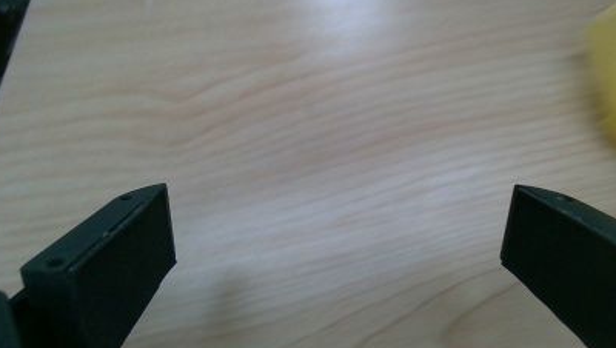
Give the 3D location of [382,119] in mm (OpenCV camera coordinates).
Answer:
(32, -24, 145)

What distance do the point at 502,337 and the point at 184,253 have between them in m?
0.111

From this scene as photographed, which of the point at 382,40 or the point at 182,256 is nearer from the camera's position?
the point at 182,256

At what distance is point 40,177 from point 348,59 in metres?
0.147

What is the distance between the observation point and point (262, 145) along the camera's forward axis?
14.1cm

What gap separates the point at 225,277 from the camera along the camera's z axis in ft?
0.385

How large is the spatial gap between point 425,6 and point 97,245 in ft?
0.607

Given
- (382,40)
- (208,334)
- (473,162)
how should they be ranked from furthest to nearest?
(382,40) → (473,162) → (208,334)

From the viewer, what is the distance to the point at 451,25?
170 mm

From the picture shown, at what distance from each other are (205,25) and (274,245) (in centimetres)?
12.8

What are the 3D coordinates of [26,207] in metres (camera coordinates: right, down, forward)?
(-0.114, 0.013, 0.133)

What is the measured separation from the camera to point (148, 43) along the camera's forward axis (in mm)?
174

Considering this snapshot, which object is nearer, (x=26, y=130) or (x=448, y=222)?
(x=448, y=222)

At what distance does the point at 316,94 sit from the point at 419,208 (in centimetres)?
6.8

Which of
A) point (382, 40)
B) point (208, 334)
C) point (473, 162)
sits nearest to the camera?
point (208, 334)

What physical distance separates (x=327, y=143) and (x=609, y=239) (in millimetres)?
98

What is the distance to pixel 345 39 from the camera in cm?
16.8

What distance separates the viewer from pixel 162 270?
0.081m

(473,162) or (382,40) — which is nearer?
(473,162)

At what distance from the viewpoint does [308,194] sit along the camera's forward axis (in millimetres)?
130

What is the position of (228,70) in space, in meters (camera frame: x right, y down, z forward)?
(-0.039, -0.051, 0.162)

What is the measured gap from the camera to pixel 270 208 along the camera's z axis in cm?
12.8

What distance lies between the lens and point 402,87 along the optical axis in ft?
0.500
